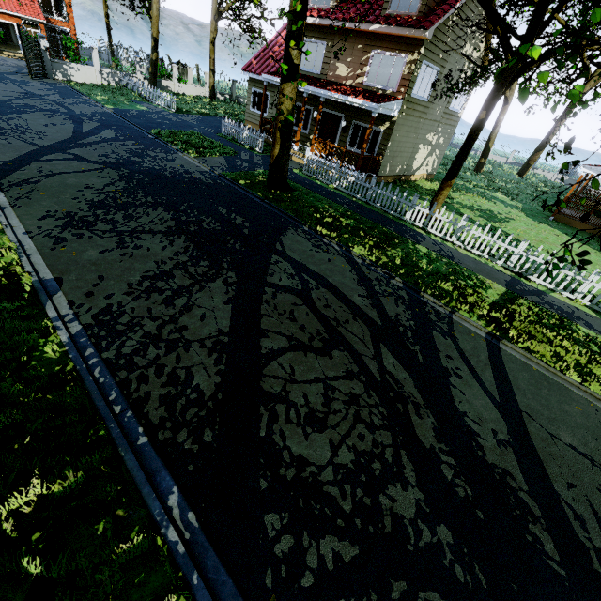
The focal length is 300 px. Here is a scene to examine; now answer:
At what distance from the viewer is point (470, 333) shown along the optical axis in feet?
22.5

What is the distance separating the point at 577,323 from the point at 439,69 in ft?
45.6

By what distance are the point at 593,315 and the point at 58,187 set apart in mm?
15666

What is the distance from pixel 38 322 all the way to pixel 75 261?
1.88m

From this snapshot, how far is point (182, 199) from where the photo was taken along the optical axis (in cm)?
948

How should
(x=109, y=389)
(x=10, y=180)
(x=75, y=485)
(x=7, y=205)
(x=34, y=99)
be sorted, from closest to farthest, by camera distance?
(x=75, y=485)
(x=109, y=389)
(x=7, y=205)
(x=10, y=180)
(x=34, y=99)

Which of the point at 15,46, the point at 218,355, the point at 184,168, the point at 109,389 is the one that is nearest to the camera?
the point at 109,389

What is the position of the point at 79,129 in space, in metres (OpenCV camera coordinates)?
(-9.85, -7.63, 13.38)

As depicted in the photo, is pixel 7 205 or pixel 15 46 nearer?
pixel 7 205

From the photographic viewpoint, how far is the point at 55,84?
21031 mm

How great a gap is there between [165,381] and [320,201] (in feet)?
32.1

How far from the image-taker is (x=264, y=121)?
18.2 m

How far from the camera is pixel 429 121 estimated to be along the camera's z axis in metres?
17.0

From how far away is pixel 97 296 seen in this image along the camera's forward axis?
5.27 meters

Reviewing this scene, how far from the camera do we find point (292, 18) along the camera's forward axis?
19.7ft

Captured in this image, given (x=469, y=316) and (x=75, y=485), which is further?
(x=469, y=316)

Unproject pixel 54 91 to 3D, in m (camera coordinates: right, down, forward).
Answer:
(-15.58, -13.25, 19.06)

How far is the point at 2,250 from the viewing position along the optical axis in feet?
18.2

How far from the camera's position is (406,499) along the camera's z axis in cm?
362

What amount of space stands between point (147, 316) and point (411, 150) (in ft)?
57.8

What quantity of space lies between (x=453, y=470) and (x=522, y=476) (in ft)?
3.48

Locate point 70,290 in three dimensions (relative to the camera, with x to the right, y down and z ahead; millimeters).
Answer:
(-4023, -173, 5266)

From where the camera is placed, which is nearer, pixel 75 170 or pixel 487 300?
pixel 487 300
